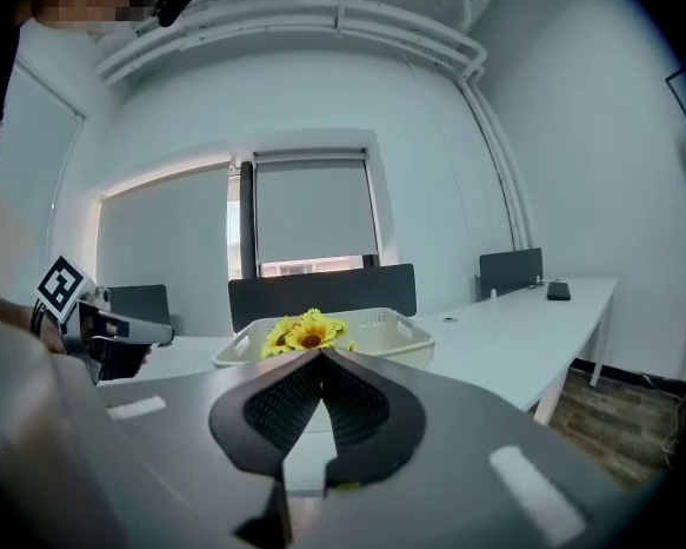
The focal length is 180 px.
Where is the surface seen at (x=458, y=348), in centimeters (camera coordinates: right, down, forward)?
(33.7, 21.7, 46.0)

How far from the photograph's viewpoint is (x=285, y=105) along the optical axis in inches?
28.69

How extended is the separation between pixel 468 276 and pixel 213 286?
4.669 ft

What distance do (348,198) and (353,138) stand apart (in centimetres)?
36.4

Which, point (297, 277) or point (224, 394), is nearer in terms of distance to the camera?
point (224, 394)

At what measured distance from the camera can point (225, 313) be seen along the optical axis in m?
0.810

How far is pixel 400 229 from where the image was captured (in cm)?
83.8

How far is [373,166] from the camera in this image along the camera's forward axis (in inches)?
36.66

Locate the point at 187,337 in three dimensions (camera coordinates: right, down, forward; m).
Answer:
(-0.698, 0.303, 0.621)

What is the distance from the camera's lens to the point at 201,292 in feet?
2.567

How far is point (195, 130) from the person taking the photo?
2.080 feet

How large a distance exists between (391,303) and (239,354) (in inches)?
23.60

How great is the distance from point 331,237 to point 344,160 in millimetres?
509

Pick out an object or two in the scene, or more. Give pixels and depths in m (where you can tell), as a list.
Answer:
- basket [401, 336]
- sunflowers [305, 333]: 0.305 m

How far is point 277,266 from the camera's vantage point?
0.973 metres

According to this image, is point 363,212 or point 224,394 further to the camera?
point 363,212

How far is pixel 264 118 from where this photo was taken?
0.709m
